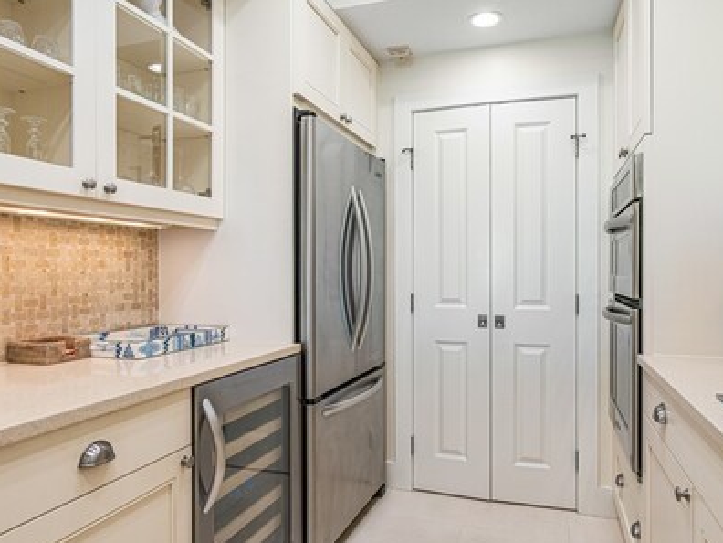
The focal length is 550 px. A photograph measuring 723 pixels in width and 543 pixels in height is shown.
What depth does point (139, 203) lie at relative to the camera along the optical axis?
1723mm

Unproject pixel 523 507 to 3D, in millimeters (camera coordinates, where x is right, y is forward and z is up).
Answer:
(807, 2710, -1173)

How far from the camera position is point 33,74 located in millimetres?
1431

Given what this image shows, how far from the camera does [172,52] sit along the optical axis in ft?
6.24

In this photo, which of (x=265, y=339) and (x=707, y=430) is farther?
(x=265, y=339)

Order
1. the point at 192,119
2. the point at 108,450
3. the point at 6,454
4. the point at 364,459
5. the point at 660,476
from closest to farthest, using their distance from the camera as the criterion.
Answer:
the point at 6,454 < the point at 108,450 < the point at 660,476 < the point at 192,119 < the point at 364,459

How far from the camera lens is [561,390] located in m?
2.67

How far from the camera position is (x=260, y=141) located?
2.11m

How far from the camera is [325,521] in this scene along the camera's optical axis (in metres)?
2.16

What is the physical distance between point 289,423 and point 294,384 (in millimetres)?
137

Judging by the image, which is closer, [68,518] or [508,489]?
[68,518]

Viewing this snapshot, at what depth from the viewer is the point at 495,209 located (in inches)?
109

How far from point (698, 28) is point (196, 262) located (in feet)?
6.45

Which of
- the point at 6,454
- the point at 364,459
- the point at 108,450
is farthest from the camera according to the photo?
the point at 364,459

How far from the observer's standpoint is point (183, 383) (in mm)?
1408

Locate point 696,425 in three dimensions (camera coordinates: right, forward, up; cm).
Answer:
(73, 117, -33)

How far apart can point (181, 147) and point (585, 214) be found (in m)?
1.86

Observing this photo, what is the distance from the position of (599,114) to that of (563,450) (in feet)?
5.39

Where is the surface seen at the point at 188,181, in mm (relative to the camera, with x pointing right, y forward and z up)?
(-633, 2015, 330)

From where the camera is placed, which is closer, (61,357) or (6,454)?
(6,454)

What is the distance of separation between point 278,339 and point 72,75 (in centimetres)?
108

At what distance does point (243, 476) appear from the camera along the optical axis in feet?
5.64

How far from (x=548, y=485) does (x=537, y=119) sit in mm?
1812
